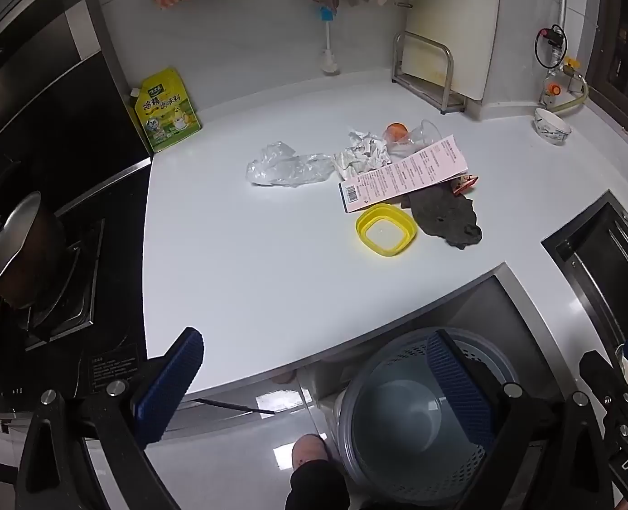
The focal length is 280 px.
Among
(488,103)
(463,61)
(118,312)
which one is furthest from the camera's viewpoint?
(488,103)

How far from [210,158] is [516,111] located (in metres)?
0.798

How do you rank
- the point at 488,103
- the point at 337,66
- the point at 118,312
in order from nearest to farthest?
the point at 118,312
the point at 488,103
the point at 337,66

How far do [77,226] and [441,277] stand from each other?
0.691 meters

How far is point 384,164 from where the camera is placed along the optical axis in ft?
1.391

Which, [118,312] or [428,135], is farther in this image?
[428,135]

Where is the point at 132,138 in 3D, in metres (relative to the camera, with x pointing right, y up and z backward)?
(-0.397, 0.253, -0.475)

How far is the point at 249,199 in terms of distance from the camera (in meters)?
0.421

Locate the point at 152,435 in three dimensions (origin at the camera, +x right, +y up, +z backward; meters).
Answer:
(-0.050, -0.056, -0.061)

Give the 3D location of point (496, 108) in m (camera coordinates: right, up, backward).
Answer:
(0.458, 0.367, -0.515)

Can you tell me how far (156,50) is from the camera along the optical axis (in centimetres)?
40.4

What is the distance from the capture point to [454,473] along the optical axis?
295mm

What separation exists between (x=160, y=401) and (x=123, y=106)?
1.964 ft

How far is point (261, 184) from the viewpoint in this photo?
1.431 ft

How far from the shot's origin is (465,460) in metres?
0.311

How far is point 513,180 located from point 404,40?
0.461 metres

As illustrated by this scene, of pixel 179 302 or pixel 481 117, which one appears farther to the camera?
pixel 481 117

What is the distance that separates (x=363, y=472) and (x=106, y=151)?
0.749 m

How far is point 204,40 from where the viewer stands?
43.5cm

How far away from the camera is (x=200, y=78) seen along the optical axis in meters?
0.503

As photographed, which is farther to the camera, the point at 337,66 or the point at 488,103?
the point at 337,66

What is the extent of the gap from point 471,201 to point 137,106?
69.1 centimetres

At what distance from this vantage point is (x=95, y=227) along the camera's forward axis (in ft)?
1.404
